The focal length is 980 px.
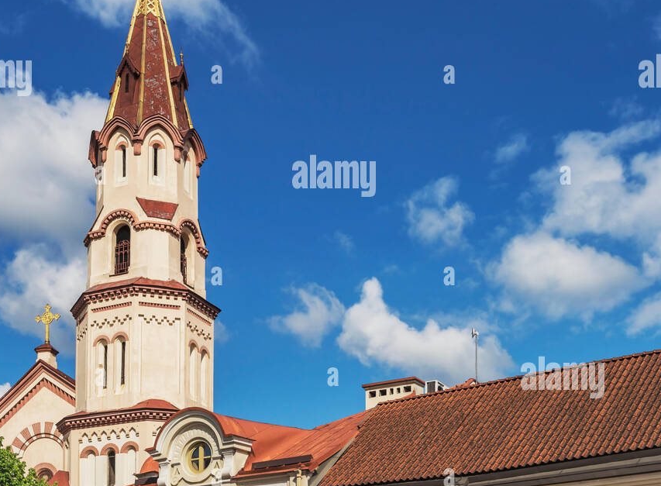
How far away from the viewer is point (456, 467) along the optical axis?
94.1ft

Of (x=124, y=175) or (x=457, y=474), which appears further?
(x=124, y=175)

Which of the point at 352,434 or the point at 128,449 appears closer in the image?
the point at 352,434

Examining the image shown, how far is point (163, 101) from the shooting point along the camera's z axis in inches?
1938

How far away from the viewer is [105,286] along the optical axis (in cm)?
4503

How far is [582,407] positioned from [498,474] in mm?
3363

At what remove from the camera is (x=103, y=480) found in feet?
140

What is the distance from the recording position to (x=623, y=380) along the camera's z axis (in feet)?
95.0

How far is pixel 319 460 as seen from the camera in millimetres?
32397

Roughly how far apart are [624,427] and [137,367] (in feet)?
78.2

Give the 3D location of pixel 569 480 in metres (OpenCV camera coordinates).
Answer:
(6.33, 6.26, 26.08)

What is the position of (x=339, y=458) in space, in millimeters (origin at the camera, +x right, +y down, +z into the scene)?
(306, 7106, 32582)

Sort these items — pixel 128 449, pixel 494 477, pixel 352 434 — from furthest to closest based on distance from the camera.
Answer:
pixel 128 449
pixel 352 434
pixel 494 477

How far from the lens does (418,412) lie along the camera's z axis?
33.4 meters

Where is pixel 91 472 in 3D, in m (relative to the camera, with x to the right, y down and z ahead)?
(-10.39, 9.94, 42.87)

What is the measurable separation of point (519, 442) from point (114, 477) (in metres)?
20.9

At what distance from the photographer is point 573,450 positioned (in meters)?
26.6

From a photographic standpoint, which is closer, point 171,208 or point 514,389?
point 514,389

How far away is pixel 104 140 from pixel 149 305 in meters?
9.15

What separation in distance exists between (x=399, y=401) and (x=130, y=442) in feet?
45.2

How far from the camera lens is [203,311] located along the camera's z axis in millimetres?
47335

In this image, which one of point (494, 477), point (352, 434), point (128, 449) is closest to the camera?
point (494, 477)

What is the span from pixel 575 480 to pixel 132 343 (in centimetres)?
2364
